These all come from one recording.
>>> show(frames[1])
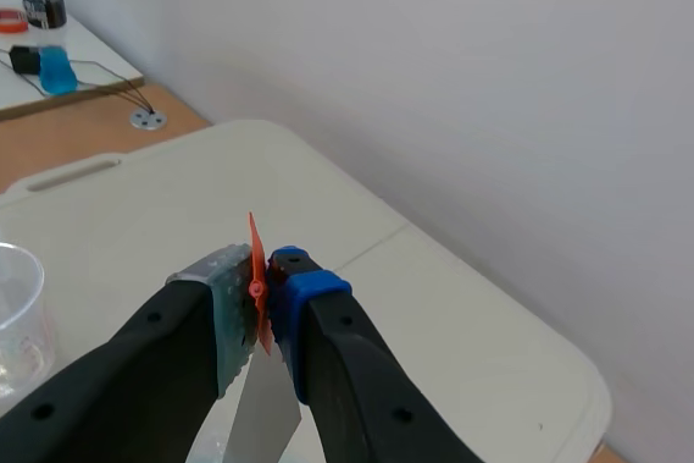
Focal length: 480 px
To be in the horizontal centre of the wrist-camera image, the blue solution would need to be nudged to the right.
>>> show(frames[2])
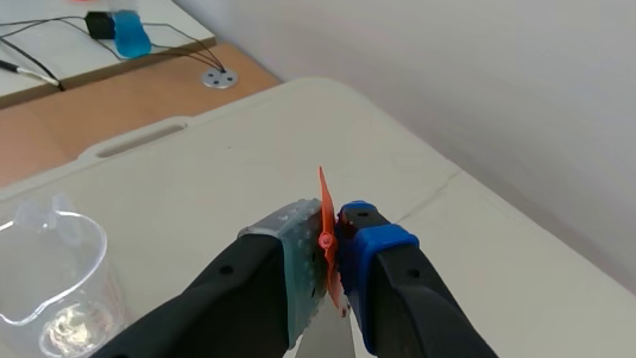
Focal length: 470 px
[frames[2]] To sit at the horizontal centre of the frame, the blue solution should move right.
